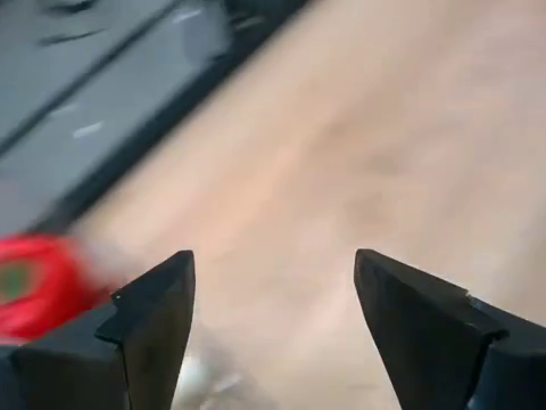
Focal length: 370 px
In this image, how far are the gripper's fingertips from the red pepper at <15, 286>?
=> 0.20 m.
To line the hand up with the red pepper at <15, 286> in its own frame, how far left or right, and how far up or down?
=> 0.15 m to the left; 0.07 m down.
